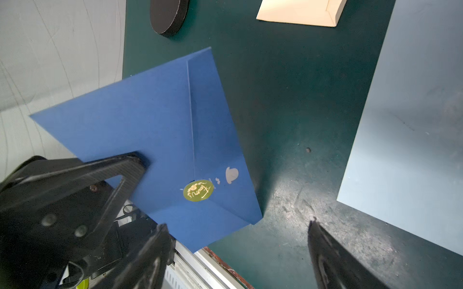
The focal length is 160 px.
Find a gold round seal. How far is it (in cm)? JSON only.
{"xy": [198, 191], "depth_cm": 17.7}
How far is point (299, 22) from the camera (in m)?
0.202
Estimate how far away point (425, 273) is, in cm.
14.6
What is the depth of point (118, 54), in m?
0.513
